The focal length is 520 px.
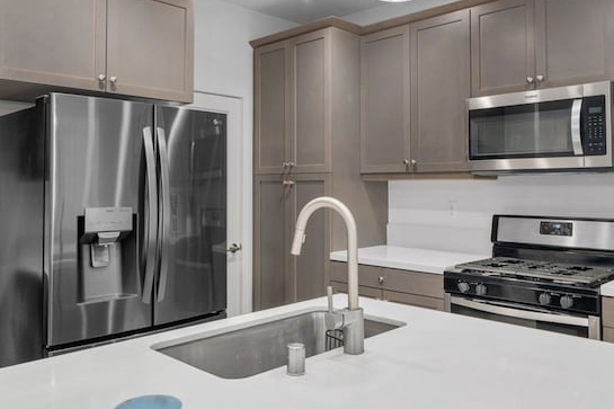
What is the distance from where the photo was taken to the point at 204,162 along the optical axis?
2682mm

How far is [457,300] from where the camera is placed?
2731 millimetres

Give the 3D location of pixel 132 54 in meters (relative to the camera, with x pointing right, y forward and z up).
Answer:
(-0.91, 2.71, 0.78)

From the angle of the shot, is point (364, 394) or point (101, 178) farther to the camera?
point (101, 178)

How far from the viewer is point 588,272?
2581 millimetres

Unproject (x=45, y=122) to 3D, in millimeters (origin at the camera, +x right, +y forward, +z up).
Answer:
(-1102, 2209, 347)

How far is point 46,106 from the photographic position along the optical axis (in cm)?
220

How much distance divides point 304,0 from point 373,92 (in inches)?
34.3

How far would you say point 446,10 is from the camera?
10.1ft

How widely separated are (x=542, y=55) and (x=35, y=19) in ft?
8.26

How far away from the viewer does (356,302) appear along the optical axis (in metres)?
1.38

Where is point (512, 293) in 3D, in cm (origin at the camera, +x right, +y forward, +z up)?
(99, 252, -43)

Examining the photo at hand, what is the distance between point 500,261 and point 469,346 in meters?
1.69

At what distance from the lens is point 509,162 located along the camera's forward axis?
283 cm

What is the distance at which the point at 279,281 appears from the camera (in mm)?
3691

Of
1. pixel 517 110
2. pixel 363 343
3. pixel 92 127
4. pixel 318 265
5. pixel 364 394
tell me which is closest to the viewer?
pixel 364 394

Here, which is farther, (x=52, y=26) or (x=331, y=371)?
(x=52, y=26)

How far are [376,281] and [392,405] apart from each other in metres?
2.14

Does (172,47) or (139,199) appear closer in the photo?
(139,199)

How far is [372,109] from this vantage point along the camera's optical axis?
11.5 feet

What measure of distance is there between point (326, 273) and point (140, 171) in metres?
1.45

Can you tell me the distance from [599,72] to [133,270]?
7.98 feet

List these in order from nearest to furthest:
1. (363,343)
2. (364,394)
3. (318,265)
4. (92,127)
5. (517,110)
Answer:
1. (364,394)
2. (363,343)
3. (92,127)
4. (517,110)
5. (318,265)
